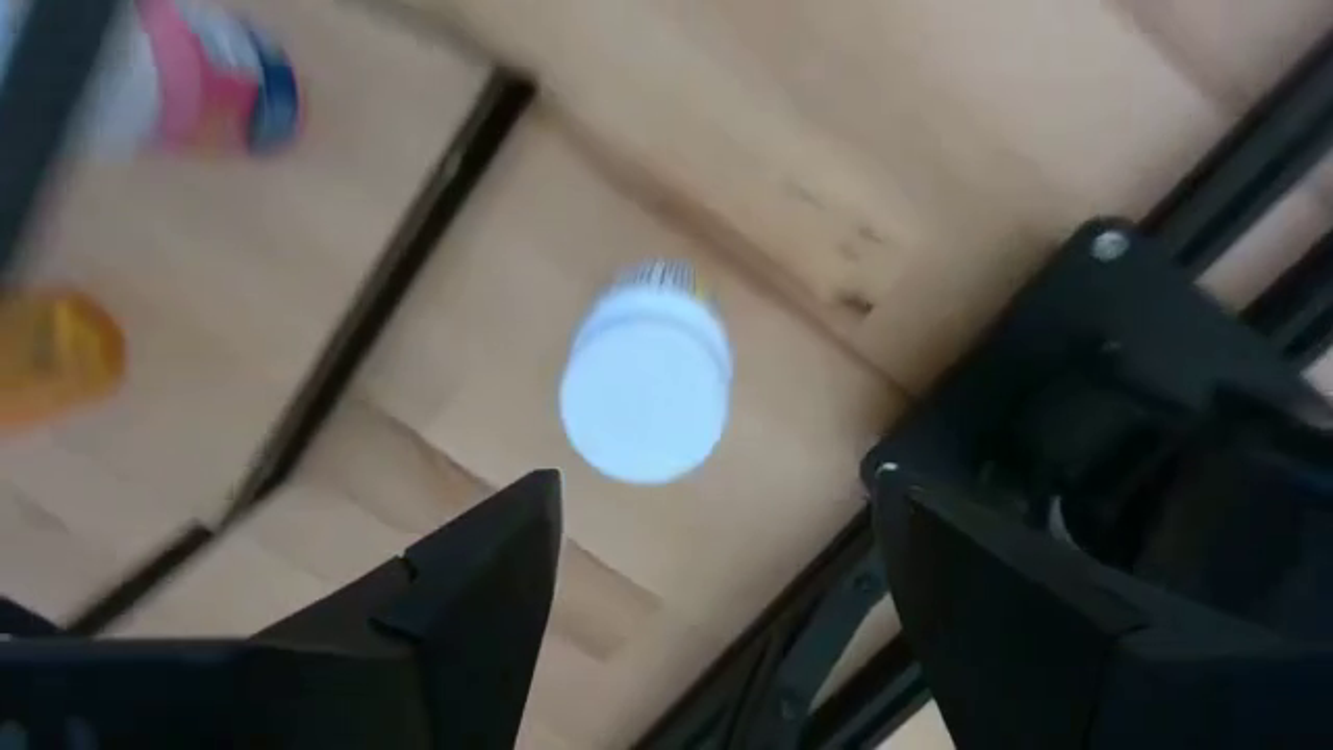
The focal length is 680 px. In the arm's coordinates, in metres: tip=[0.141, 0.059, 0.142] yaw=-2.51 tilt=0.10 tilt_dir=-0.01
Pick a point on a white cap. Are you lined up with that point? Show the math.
White cap: at (646, 384)
Where the gripper would land: (725, 369)
Offset right in the image ≈ -0.020 m
Offset up in the image ≈ -0.002 m
Image right, in the arm's axes = (cos(yaw), sin(yaw)) = (cos(-2.51), sin(-2.51)) = (-0.807, -0.590)
Image up, in the arm's axes = (-sin(yaw), cos(yaw)) = (0.590, -0.807)
Move = offset right × image right + offset up × image up = -0.020 × (-0.807, -0.590) + (-0.002) × (0.590, -0.807) = (0.015, 0.013) m
Target = tip + move = (0.141, 0.059) + (0.015, 0.013) = (0.156, 0.072) m
Distance to move = √(0.015² + 0.013²) = 0.01985 m
Lined up (within 0.02 m)? 0.01985 < 0.02, so yes
